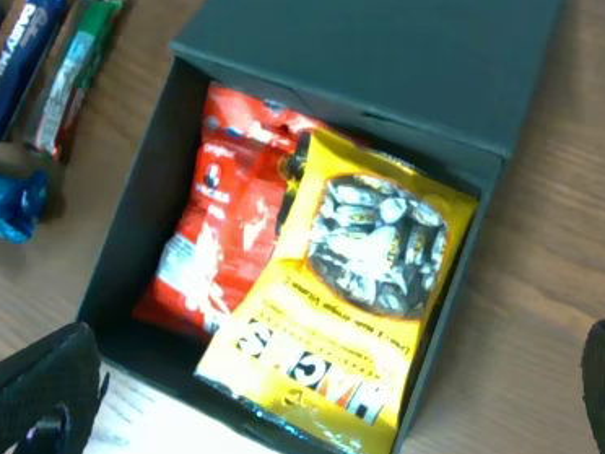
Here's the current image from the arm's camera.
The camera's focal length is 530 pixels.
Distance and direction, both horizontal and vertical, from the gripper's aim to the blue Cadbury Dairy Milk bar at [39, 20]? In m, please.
Left: 0.231 metres and up: 0.007 metres
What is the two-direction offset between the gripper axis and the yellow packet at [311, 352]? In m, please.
Left: 0.013 metres and down: 0.138 metres
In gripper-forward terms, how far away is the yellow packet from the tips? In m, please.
0.148 metres
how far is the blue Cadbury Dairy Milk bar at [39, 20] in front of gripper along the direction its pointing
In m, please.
0.346 metres
